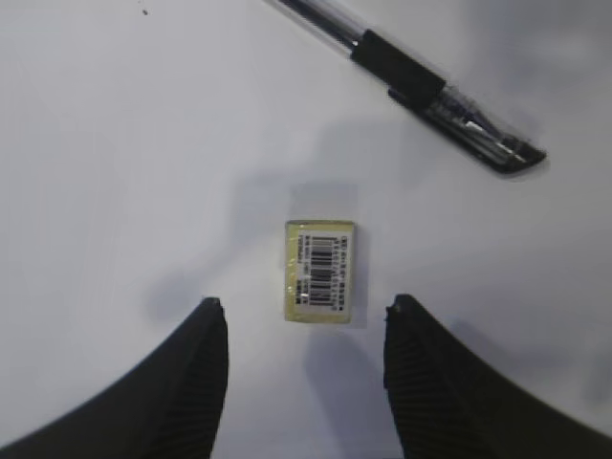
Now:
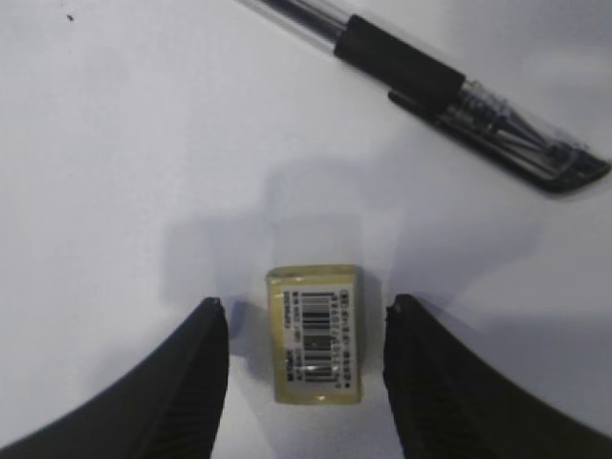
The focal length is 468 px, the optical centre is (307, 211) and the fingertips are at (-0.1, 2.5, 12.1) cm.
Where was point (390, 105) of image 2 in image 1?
[389, 100]
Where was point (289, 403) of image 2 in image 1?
[295, 321]
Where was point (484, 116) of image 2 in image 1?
[457, 112]
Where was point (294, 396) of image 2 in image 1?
[299, 315]
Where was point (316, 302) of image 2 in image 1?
[322, 244]
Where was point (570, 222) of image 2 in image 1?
[515, 197]
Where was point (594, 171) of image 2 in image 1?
[532, 158]
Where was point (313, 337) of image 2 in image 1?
[318, 270]
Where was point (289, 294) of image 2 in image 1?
[302, 237]
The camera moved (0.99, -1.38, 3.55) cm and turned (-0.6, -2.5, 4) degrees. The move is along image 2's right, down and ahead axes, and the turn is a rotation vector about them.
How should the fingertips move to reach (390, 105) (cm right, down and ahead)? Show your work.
In image 1: (389, 100)
Lens distortion: small
With the camera's turn undone = (389, 100) rotated by (0.6, 2.5, -4) degrees = (402, 88)
Parallax in y = 88 - 105 = -17 px
Pixels from centre = 88 - 211 = -123 px
Depth = (focal length · move down - pixels from centre · move ahead) / parallax = (468 · (-1.38) - (-123) · 3.55) / (-17) = (-645.84 - (-436.65)) / (-17) = -209.19 / (-17) = 12.3 cm
Right of the camera = (x - centre x) · depth / focal length = (390 - 307) · 12.3 / 468 = 2.2 cm
Down from the camera = (y - centre y) · depth / focal length = (105 - 211) · 12.3 / 468 = -2.8 cm
Offset = (right, down, depth) - fingertips = (2.2, -2.8, 12.3) - (-0.1, 2.5, 12.1) = (2.3, -5.3, 0.2) cm
Would closing now pinch that exact spot? no
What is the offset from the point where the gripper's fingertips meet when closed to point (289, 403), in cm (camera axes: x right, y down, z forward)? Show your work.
In image 1: (295, 321)
Lens distortion: small
With the camera's turn undone = (295, 321) rotated by (0.6, 2.5, -4) degrees = (323, 316)
Parallax in y = 316 - 403 = -87 px
Pixels from centre = 316 - 211 = 105 px
Depth = (focal length · move down - pixels from centre · move ahead) / parallax = (468 · (-1.38) - 105 · 3.55) / (-87) = (-645.84 - 372.75) / (-87) = -1018.59 / (-87) = 11.7 cm
Right of the camera = (x - centre x) · depth / focal length = (289 - 307) · 11.7 / 468 = -0.5 cm
Down from the camera = (y - centre y) · depth / focal length = (403 - 211) · 11.7 / 468 = 4.8 cm
Offset = (right, down, depth) - fingertips = (-0.5, 4.8, 11.7) - (-0.1, 2.5, 12.1) = (-0.4, 2.3, -0.4) cm
Would closing now pinch that exact spot? no
